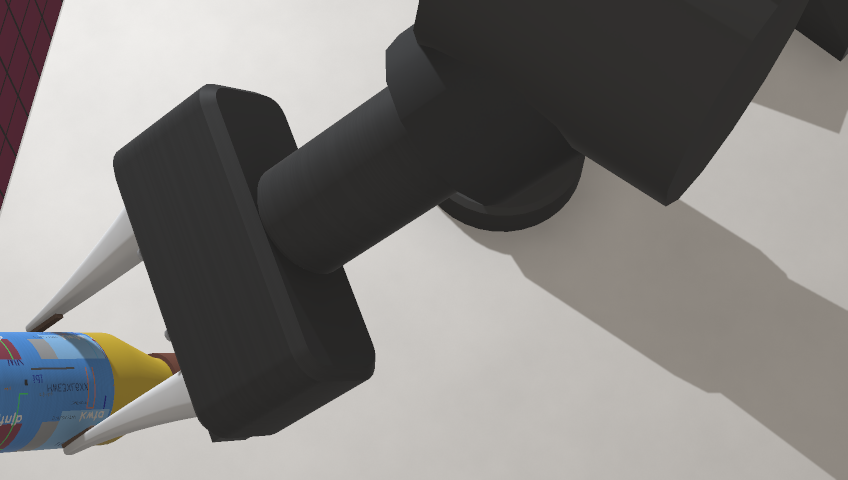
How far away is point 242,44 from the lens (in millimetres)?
1144

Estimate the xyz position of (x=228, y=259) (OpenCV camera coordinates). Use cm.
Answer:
(-7.0, 0.7, 56.2)

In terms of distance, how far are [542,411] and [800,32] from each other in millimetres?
352

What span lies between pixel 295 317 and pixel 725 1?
189mm

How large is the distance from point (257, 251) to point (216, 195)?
2.8 cm

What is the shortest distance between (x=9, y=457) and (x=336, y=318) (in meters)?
0.52

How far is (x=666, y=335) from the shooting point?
1057 millimetres

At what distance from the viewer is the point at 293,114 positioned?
44.16 inches

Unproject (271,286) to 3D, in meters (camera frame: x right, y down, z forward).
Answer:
(-0.054, 0.016, 0.551)

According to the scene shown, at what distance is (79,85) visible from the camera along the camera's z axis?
113.0 cm

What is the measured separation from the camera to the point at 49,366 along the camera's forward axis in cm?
61.9

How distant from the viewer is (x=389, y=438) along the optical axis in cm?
102.6

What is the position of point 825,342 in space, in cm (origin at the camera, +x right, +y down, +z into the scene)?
(27.1, 6.9, 105.5)

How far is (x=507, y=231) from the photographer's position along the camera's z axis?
3.548 feet

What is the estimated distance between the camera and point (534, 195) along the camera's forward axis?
1.06 meters

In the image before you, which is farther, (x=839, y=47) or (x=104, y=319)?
(x=839, y=47)

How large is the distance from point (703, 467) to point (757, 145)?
24.2cm

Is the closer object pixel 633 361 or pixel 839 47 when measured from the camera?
pixel 633 361

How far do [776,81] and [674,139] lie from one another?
2.302 feet

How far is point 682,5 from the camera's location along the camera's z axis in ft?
1.50
